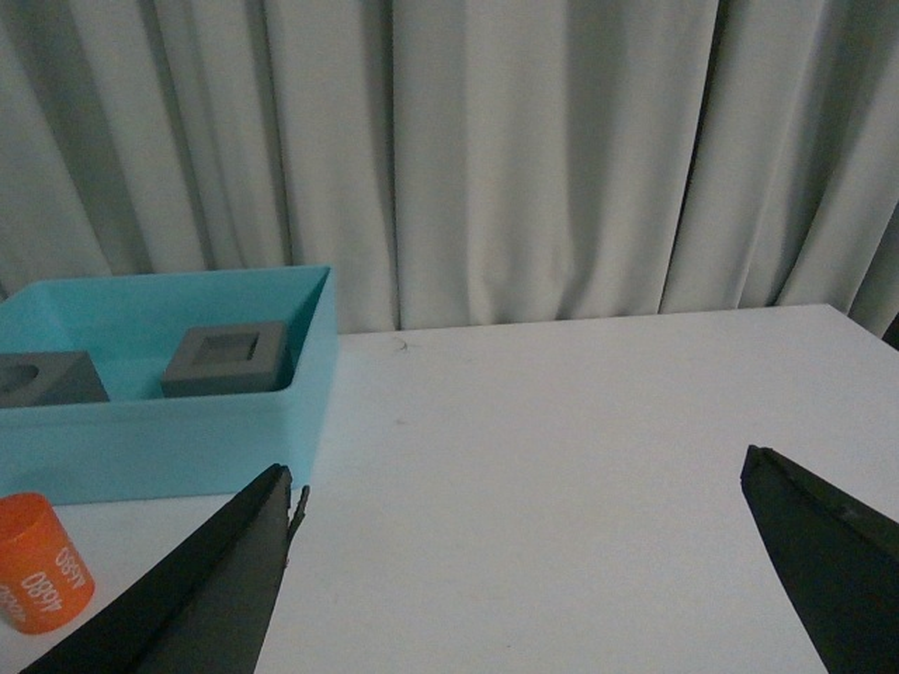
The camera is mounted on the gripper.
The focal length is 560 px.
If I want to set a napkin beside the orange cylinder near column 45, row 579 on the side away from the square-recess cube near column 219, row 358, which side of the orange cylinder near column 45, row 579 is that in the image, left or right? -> Left
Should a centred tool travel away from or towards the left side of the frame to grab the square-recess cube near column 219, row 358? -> Towards
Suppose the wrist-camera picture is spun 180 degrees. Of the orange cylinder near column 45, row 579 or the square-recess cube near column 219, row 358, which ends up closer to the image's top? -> The orange cylinder
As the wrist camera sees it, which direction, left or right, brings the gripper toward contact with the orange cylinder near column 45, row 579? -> Left
